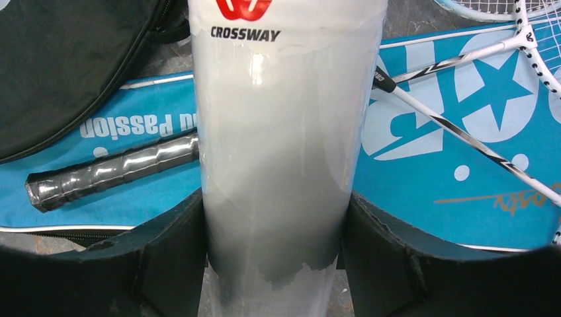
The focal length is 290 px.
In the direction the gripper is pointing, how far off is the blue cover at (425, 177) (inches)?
2.9 inches.

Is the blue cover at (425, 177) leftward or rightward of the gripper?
Right.

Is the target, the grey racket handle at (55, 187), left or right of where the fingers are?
Left.

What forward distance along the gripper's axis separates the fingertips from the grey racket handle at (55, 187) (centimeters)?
3.0 centimeters.

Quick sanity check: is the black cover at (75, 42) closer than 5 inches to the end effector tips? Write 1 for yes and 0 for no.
0

